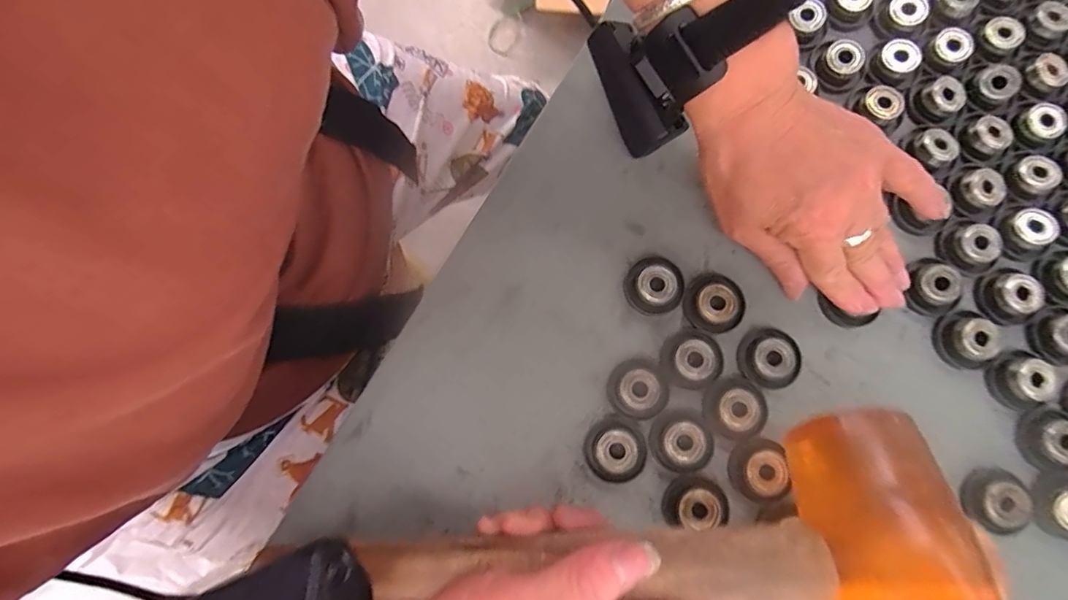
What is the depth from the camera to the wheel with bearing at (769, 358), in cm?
28.1
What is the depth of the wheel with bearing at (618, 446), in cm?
27.0
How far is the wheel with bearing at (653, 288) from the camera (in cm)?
28.8
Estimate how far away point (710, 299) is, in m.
0.28
